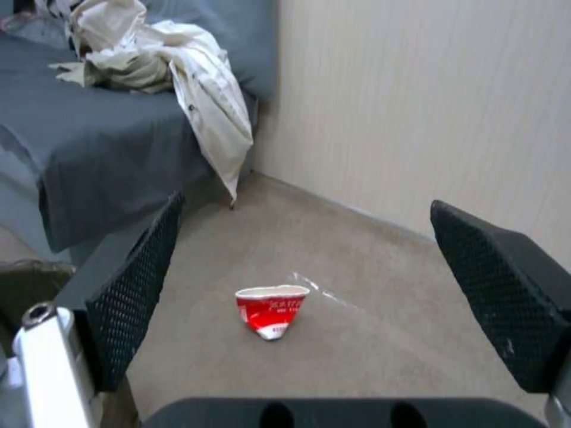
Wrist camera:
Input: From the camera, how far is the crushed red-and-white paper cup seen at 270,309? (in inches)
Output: 24.6
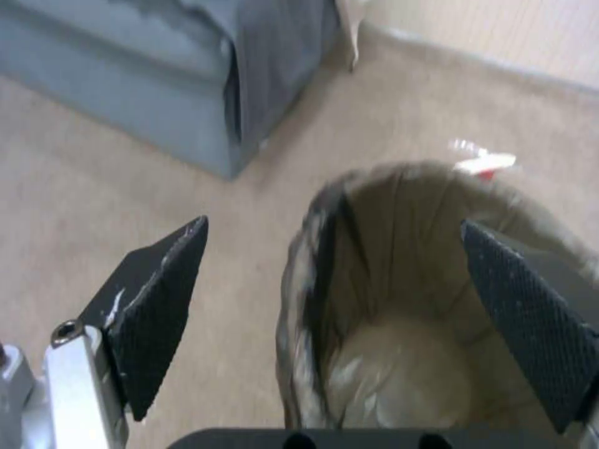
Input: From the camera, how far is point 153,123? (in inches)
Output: 23.7
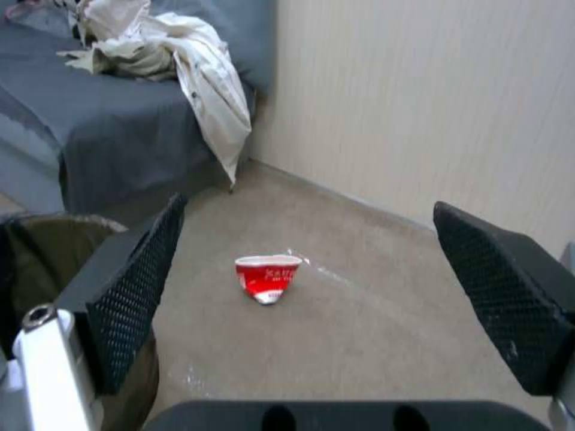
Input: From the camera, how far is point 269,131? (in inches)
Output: 50.1
